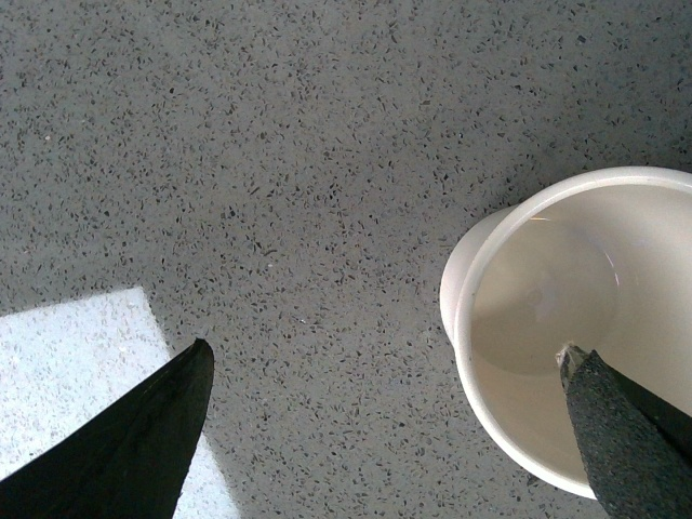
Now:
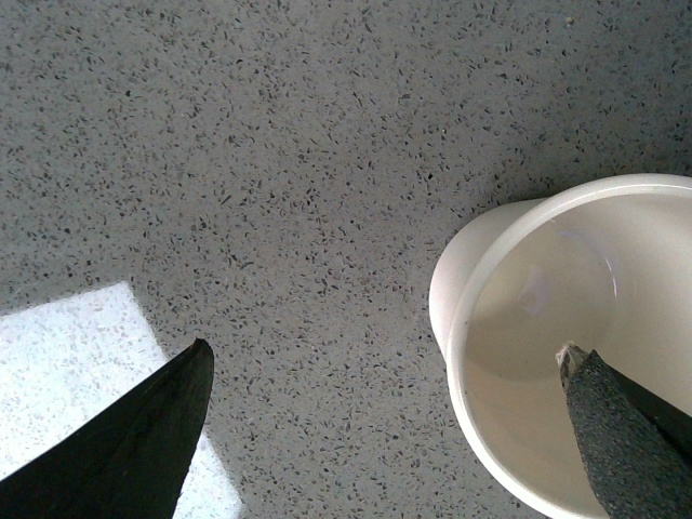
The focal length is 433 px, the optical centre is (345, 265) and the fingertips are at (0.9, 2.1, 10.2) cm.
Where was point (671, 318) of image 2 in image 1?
[672, 317]
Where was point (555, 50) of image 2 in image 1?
[567, 65]
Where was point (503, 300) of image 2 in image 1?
[510, 296]
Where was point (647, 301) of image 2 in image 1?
[649, 299]
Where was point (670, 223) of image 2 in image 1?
[669, 221]
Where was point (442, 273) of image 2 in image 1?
[452, 267]
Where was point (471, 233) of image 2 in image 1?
[479, 228]
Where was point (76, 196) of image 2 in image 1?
[117, 182]
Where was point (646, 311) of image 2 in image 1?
[648, 310]
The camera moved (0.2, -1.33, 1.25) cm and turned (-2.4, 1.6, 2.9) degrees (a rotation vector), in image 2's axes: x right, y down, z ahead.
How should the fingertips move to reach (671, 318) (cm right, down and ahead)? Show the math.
In image 1: (672, 317)
Lens distortion: small
With the camera's turn undone = (672, 317) rotated by (2.4, -1.6, -2.9) degrees = (654, 282)
Disparity in y = 282 - 318 = -36 px
Pixels from centre = 282 - 265 = 17 px
Depth = (focal length * move down - pixels from centre * move ahead) / disparity = (433 * (-1.33) - 17 * 1.25) / (-36) = (-575.89 - 21.25) / (-36) = -597.14 / (-36) = 16.6 cm
Right of the camera ≈ 12.7 cm
Down from the camera ≈ 2.0 cm
From the fingertips = (right, down, depth) - fingertips = (12.7, 2.0, 16.6) - (0.9, 2.1, 10.2) = (11.8, -0.1, 6.4) cm
Would closing now pinch that exact spot? no
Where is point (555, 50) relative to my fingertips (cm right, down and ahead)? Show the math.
In image 1: (567, 65)
Lens distortion: small
With the camera's turn undone = (567, 65) rotated by (2.4, -1.6, -2.9) degrees = (546, 35)
Disparity in y = 35 - 50 = -15 px
Pixels from centre = 35 - 265 = -230 px
Depth = (focal length * move down - pixels from centre * move ahead) / disparity = (433 * (-1.33) - (-230) * 1.25) / (-15) = (-575.89 - (-287.5)) / (-15) = -288.39 / (-15) = 19.2 cm
Right of the camera ≈ 9.4 cm
Down from the camera ≈ -9.7 cm
From the fingertips = (right, down, depth) - fingertips = (9.4, -9.7, 19.2) - (0.9, 2.1, 10.2) = (8.5, -11.8, 9.0) cm
Would closing now pinch that exact spot? no
